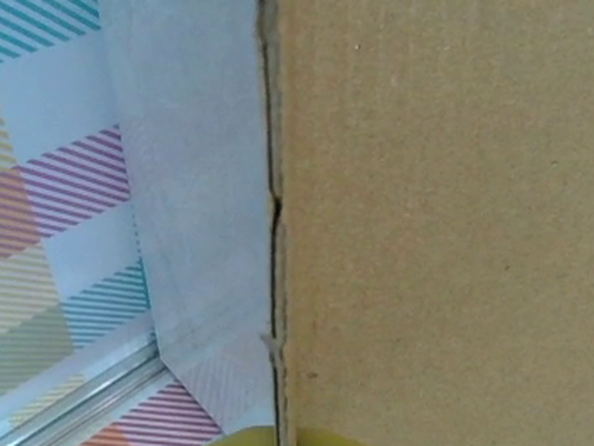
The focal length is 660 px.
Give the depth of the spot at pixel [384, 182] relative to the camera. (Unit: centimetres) Approx. 9.0 centimetres.
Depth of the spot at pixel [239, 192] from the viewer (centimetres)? Approx. 41.0 centimetres.
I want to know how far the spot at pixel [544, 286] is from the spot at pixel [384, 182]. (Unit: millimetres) Approx. 37 millimetres.
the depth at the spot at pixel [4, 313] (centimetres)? Approx. 57.9 centimetres.
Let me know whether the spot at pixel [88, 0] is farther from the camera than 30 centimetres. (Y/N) Y.
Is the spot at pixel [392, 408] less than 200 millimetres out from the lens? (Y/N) Y.
